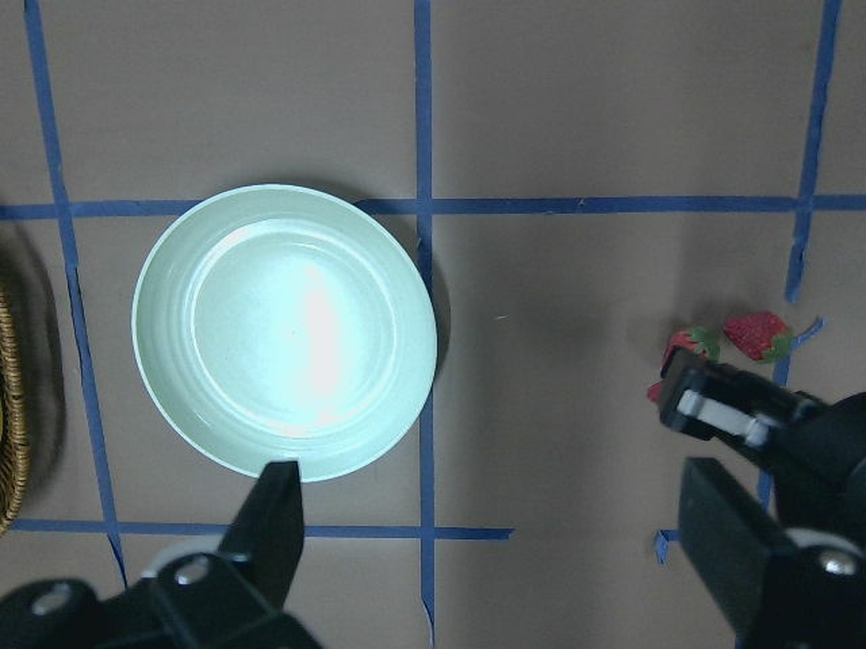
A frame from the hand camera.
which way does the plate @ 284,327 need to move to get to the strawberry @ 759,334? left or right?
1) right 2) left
1
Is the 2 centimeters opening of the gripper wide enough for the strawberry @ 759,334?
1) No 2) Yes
1
